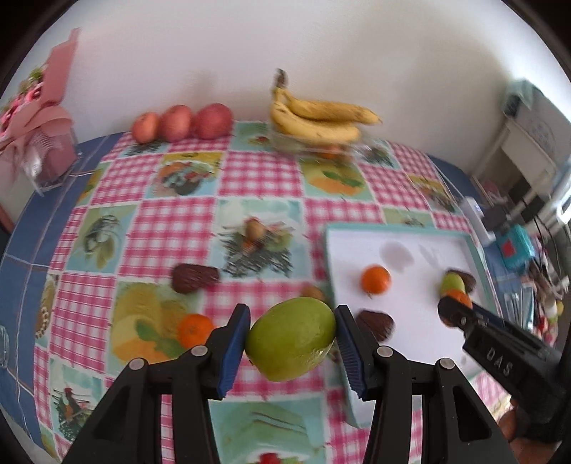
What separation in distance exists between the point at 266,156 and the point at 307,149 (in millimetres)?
73

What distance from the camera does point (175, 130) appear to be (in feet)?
1.07

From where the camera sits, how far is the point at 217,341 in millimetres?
79

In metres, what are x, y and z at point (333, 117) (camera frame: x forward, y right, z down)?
(0.330, 0.078, -0.236)

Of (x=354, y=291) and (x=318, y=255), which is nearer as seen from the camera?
(x=354, y=291)

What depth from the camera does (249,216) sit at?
11.05 inches

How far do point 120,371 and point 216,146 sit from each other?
0.38 m

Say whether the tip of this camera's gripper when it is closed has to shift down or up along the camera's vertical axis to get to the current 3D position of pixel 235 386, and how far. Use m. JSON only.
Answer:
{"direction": "down", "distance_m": 0.095}

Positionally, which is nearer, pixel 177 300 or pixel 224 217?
pixel 177 300

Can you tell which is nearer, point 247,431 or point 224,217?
point 247,431

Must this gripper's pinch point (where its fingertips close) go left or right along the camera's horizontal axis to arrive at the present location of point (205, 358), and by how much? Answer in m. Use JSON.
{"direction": "left", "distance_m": 0.030}

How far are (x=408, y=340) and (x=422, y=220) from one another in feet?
0.68

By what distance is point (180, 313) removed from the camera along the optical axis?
207 millimetres

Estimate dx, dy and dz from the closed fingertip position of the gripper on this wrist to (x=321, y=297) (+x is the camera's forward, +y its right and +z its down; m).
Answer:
(0.088, 0.032, 0.012)

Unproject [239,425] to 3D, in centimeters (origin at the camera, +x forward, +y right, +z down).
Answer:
(15.7, -4.7, 16.6)

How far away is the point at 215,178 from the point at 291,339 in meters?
0.29

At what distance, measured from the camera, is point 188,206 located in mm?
276

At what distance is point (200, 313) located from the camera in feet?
0.69

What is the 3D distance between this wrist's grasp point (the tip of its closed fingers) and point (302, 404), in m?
0.12

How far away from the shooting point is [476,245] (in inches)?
12.85

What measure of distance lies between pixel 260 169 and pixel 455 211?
0.40 meters

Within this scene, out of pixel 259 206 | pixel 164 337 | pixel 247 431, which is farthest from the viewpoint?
pixel 259 206

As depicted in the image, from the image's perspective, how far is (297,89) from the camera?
368 mm

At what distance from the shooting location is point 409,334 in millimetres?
224

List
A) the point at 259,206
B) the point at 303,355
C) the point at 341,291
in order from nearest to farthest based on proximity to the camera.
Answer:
the point at 303,355 < the point at 341,291 < the point at 259,206

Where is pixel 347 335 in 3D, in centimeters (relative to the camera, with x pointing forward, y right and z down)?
(8.5, 2.4, 3.5)

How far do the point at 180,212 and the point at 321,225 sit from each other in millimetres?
193
